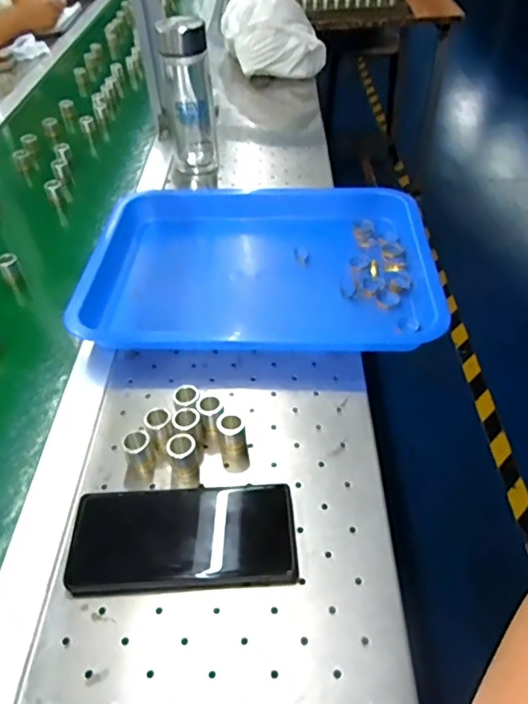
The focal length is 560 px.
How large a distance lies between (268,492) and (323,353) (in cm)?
17.0

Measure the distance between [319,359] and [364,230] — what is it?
234 mm

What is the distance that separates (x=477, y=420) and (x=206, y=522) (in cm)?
109.6

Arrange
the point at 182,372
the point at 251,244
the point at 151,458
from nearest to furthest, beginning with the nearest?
the point at 151,458 → the point at 182,372 → the point at 251,244

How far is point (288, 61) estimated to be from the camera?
1099 mm

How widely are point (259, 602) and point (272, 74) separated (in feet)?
3.400

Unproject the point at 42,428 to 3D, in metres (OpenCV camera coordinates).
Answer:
(-0.198, 0.069, 0.501)

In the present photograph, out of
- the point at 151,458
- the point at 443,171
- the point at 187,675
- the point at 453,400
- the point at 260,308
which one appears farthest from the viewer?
the point at 443,171

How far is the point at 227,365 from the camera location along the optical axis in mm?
549

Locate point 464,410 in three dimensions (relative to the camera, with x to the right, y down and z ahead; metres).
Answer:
(0.487, 0.142, 1.355)

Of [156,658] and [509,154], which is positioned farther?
[509,154]

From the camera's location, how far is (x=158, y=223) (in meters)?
0.740

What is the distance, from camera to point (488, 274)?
6.689ft

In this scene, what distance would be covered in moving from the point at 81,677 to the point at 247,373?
0.285 meters

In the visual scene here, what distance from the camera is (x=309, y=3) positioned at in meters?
1.517

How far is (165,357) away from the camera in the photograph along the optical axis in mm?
558

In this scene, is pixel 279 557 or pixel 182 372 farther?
pixel 182 372

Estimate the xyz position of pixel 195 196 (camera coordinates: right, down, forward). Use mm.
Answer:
(-91, -205, 743)

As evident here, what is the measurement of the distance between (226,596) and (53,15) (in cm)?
159.4

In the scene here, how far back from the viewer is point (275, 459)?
0.465m

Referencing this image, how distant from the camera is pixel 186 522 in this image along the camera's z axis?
16.31 inches

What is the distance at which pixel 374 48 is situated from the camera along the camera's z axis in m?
2.039

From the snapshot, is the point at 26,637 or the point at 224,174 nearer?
the point at 26,637
